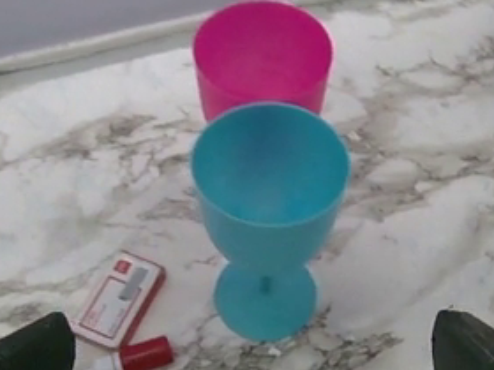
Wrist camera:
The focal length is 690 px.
If the small red-and-white box at 122,298 were knocked straight sideways toward the closer of the photo's left and right edges, which edge would it head for, left or right?
Answer:
Left.
Splitting the photo down the middle, which half would be wrong to throw away if the red-capped vial is needed, right or left?
Answer:
Left.
If the camera rolled a half turn around its lens axis, which side of the image would the red-capped vial be on, left or right?
Answer:
Right.
To move the small red-and-white box at 122,298 off the picture by the shortest route, should it be slid left or right?
Answer:
Left.
